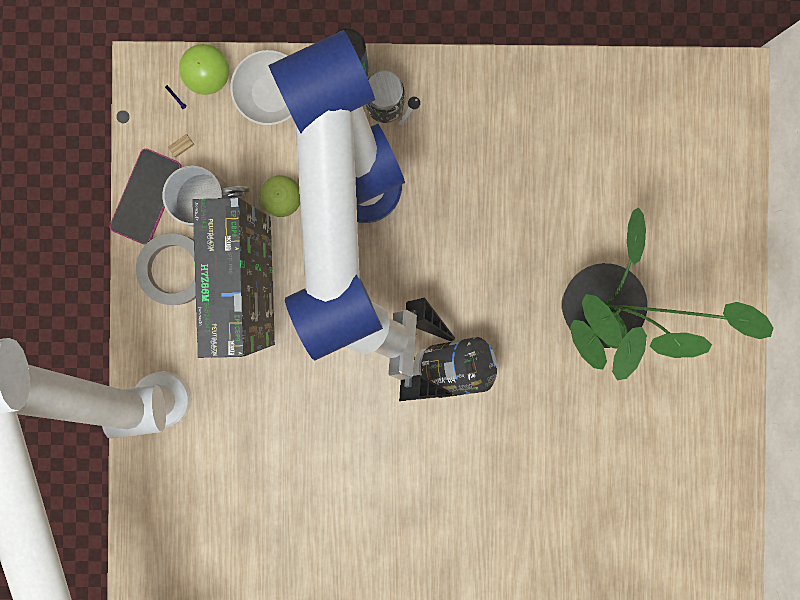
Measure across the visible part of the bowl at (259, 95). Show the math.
Real size ≈ 11.2 cm
Edge pixels: (256, 52), (262, 124)
Size in pixels = √((262 − 256)² + (124 − 52)²) = 72 px
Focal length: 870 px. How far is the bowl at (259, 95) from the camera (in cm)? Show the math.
Distance = focal length × real size ÷ size in pixels = 870 × 11.2 ÷ 72 = 135.3 cm
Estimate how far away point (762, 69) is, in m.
1.384
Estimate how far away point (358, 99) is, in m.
1.006
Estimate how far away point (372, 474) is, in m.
1.387
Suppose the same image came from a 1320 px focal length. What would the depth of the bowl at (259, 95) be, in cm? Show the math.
Distance = focal length × real size ÷ size in pixels = 1320 × 11.2 ÷ 72 = 205.3 cm
